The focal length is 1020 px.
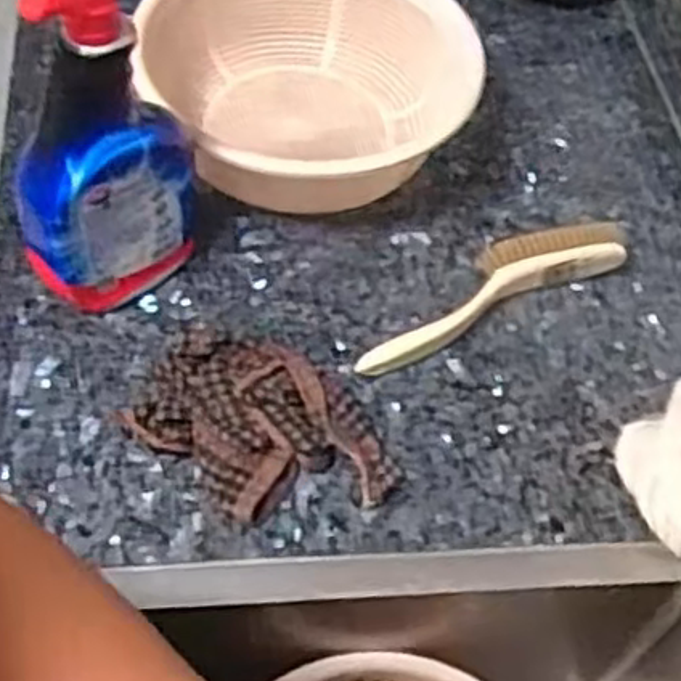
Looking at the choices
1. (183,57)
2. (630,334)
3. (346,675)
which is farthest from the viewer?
(183,57)

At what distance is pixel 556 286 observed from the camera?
31.43 inches

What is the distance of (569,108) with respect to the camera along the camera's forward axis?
94.0 centimetres

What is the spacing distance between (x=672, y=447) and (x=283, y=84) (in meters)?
0.473

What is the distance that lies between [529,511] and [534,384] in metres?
0.103

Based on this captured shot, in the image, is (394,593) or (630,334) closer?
(394,593)

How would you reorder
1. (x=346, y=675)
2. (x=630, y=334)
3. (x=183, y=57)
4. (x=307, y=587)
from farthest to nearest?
(x=183, y=57), (x=630, y=334), (x=346, y=675), (x=307, y=587)

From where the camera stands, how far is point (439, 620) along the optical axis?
2.307 ft

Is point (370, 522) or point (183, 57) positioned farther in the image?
point (183, 57)

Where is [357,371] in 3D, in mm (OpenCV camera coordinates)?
(12, 22, 730)

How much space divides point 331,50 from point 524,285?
29.1 centimetres

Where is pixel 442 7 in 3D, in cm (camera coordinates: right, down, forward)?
(9.1, -29.8, 91.0)

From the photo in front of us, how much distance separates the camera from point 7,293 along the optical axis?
76.0 centimetres

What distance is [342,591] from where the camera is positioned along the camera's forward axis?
639 millimetres

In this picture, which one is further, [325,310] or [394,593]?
[325,310]

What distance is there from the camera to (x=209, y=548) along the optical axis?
0.646 meters

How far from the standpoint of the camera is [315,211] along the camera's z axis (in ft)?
2.686

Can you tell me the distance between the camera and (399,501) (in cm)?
68.0

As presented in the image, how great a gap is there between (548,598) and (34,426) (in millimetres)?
362

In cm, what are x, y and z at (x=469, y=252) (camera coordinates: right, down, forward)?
(10.4, -7.1, 82.4)

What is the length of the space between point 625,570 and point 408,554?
141 mm

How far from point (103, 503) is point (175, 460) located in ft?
0.179

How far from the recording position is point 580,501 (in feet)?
2.287
